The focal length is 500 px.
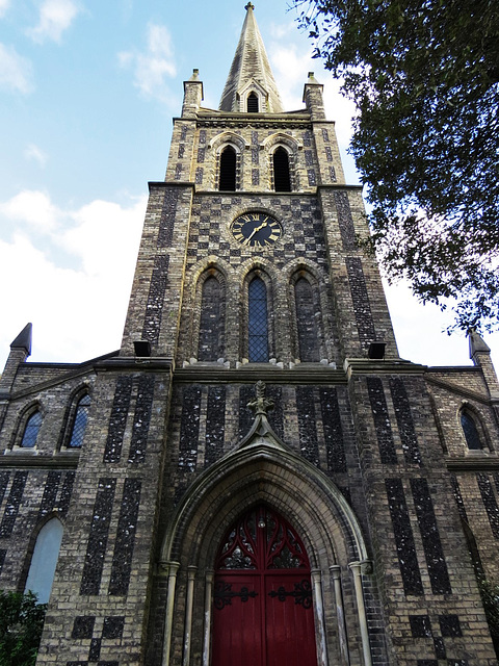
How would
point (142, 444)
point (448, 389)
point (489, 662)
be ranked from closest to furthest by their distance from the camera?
1. point (489, 662)
2. point (142, 444)
3. point (448, 389)

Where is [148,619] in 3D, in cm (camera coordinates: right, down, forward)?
(-168, 474, 820)

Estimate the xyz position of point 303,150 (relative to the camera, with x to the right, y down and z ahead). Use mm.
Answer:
(1878, -6398, 17375)

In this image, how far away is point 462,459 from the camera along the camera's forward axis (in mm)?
14477

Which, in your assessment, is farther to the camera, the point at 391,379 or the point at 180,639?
the point at 391,379

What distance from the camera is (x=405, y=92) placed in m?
8.41

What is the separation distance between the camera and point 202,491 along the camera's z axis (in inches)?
373

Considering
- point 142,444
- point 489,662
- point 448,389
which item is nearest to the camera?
point 489,662

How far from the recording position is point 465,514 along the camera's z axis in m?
13.6

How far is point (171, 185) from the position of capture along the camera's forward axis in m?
15.0

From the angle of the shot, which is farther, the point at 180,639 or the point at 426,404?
the point at 426,404

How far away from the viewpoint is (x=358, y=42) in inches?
318

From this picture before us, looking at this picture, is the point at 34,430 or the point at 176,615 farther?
the point at 34,430

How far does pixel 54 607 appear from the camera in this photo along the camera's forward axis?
8031 mm

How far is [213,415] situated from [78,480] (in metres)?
2.94

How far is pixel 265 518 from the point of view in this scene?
10172mm

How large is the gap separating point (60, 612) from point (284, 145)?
613 inches

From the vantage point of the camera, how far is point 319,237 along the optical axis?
14359 mm

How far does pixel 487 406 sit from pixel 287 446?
909cm

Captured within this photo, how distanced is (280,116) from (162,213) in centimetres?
722

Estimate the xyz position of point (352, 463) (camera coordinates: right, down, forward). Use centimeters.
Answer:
(209, 263, 999)

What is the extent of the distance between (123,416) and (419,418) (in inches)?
239

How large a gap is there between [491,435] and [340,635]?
30.5 ft
